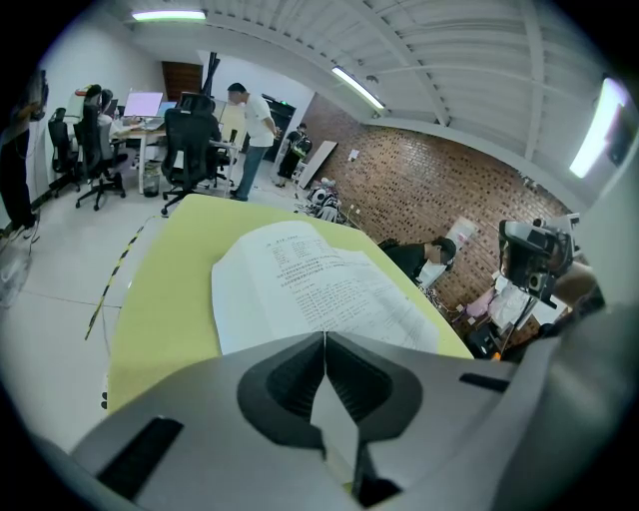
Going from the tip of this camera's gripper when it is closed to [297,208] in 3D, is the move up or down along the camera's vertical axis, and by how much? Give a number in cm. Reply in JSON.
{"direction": "up", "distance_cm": 101.7}

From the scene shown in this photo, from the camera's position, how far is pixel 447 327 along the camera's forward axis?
1.047 feet

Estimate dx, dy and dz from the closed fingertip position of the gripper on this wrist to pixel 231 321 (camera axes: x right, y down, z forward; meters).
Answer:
(-0.108, 0.016, 0.032)

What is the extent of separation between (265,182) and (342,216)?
6.951ft

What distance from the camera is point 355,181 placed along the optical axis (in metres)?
3.47

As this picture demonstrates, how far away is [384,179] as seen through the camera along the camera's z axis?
283.9 centimetres

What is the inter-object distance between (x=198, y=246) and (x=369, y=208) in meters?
3.36

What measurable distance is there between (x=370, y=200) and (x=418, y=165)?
1.20 metres

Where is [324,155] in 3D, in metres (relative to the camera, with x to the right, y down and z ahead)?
(0.043, -3.289, 4.301)

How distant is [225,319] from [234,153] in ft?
6.85

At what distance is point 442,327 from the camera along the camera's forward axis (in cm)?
31.1

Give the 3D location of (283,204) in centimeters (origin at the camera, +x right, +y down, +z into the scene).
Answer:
(-74.7, -98.9, 264.6)

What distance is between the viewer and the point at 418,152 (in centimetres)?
222.6

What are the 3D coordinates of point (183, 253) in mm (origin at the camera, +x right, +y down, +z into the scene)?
(-206, -7, 175)

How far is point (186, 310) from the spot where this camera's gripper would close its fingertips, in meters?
0.16

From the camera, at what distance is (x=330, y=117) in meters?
4.43

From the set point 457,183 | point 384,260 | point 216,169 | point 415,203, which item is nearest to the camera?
point 384,260

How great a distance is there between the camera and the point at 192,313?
0.13m

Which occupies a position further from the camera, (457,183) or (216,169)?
(457,183)

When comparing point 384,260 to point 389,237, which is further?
point 389,237

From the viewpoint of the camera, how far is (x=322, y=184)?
159.96 inches

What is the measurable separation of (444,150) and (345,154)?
2644mm

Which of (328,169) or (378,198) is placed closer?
(378,198)

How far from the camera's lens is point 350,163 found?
3.62 metres

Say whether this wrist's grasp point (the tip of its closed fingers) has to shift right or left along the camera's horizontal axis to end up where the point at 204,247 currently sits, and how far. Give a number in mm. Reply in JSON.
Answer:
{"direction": "left", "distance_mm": 199}

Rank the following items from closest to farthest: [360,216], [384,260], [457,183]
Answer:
[384,260]
[457,183]
[360,216]

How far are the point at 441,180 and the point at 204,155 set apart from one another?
126.36 inches
